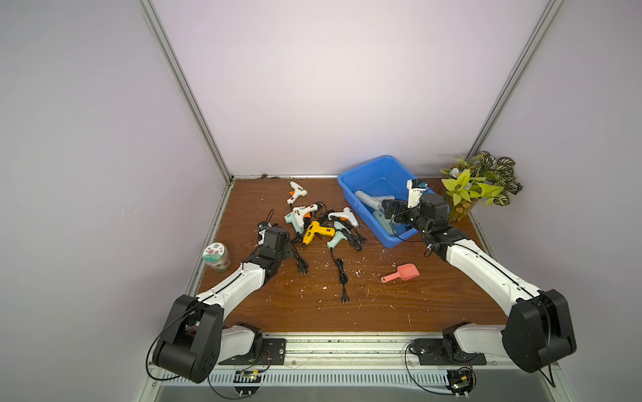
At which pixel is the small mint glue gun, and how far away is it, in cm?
(339, 235), 99.3 cm
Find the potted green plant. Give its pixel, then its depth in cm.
(463, 182), 87.2 cm
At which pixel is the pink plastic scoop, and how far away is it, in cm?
(409, 270), 91.2 cm
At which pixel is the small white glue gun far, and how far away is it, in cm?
(298, 190), 117.4 cm
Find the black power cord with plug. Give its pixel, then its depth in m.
(343, 278), 0.897 m
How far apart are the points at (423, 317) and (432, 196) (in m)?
0.447
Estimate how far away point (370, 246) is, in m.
0.996
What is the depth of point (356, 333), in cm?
80.0
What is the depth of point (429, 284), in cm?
88.8
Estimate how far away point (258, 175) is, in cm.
129.3
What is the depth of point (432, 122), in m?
1.019
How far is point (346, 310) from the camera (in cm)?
83.5
